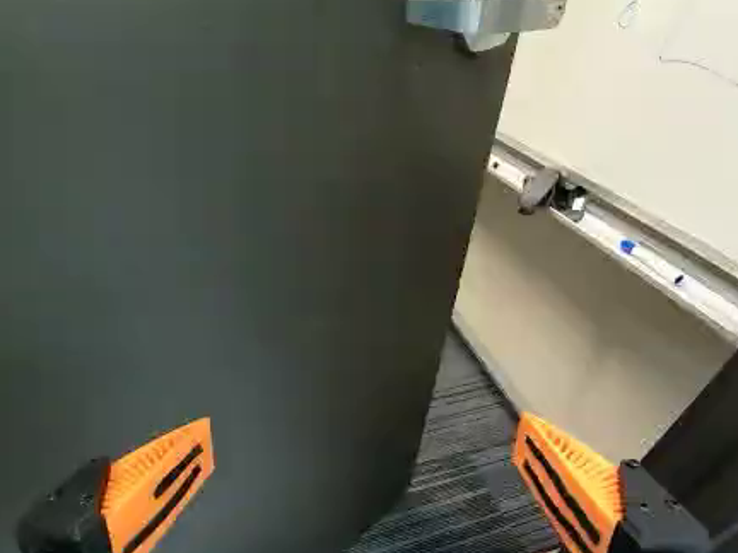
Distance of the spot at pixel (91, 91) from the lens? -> I'd estimate 23.8 centimeters.
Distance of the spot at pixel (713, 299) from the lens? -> I'd estimate 62.5 centimeters.
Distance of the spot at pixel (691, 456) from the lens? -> I'd estimate 36.2 centimeters.
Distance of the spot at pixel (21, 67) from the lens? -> I'd estimate 21.4 centimeters.
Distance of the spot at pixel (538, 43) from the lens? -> I'd estimate 96.1 centimeters.
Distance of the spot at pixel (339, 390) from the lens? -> I'd estimate 54.6 centimeters.
